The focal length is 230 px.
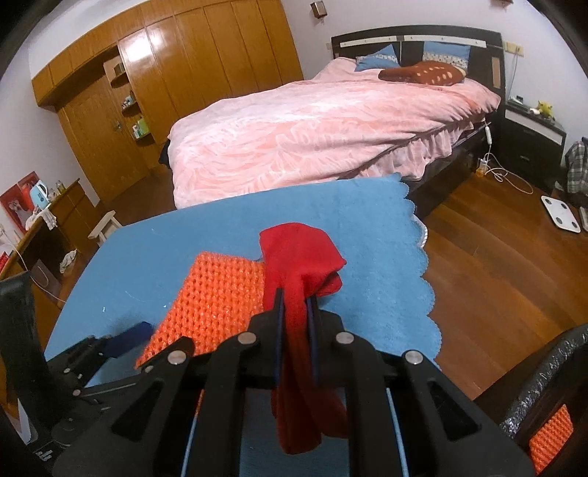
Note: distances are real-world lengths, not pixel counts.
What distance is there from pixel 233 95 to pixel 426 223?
278.4 centimetres

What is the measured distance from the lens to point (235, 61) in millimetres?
2164

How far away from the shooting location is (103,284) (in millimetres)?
268

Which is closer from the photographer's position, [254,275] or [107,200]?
[254,275]

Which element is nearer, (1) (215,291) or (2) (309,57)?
(1) (215,291)

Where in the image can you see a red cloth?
(300, 257)

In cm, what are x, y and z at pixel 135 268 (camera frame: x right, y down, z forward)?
(-23.7, 4.1, 27.2)

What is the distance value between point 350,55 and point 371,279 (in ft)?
8.653

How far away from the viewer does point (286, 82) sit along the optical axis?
8.727 feet

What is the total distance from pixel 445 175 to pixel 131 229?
1088mm

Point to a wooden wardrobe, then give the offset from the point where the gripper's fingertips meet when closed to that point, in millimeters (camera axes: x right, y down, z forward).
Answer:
[184, 73], offset (-1354, -2082, 1812)

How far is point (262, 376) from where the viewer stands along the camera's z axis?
62 millimetres

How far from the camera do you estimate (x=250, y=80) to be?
2419 mm

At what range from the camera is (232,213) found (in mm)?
304

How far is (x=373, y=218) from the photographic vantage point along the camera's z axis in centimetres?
22.8

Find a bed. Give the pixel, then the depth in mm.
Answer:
(312, 136), 494 mm

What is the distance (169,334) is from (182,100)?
2972mm

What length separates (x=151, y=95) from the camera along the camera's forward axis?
187.4cm

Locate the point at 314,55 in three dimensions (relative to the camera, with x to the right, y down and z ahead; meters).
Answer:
(0.257, -2.487, 2.264)

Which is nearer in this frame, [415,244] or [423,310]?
[423,310]
